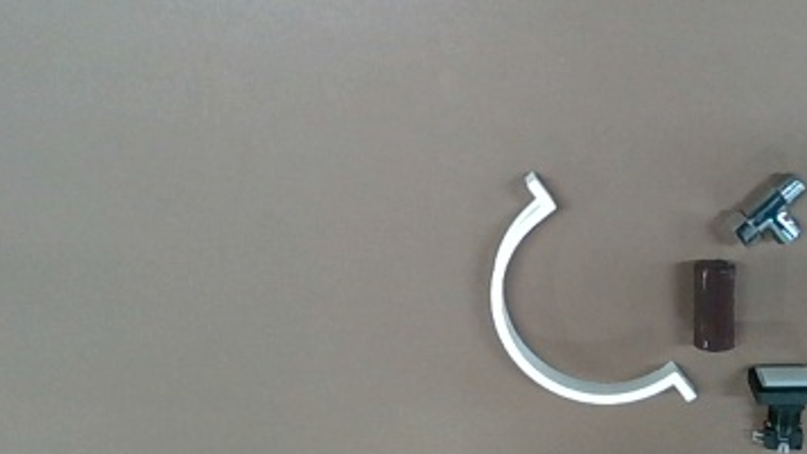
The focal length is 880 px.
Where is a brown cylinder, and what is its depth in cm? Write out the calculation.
Location: (710, 272)
Opposite edges: (715, 260), (715, 351)
Span in pixels = 351 − 260 = 91 px
Real span ≈ 6.5 cm
Distance = focal length × real span / span in pixels = 880 × 6.5 / 91 = 62.9 cm
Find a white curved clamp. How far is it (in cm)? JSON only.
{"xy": [665, 378], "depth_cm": 63.0}
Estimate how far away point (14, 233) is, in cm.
64.9
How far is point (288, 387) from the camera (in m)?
0.663
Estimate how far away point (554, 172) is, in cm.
62.9
